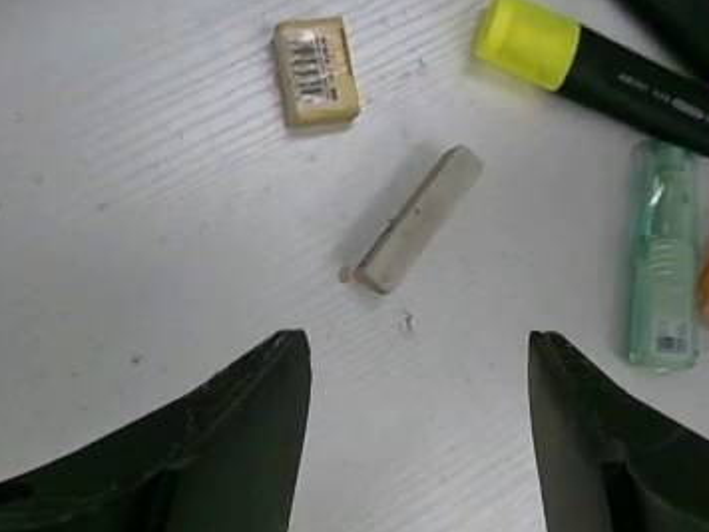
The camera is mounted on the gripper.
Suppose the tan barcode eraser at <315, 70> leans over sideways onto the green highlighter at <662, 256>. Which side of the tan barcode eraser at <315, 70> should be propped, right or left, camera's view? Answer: right
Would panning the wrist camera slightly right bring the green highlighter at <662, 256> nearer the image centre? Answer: yes
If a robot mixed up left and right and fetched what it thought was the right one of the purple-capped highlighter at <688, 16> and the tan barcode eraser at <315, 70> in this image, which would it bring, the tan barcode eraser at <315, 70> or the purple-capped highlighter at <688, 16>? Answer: the tan barcode eraser
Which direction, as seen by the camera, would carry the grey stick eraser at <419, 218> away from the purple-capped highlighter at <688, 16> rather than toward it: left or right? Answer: left
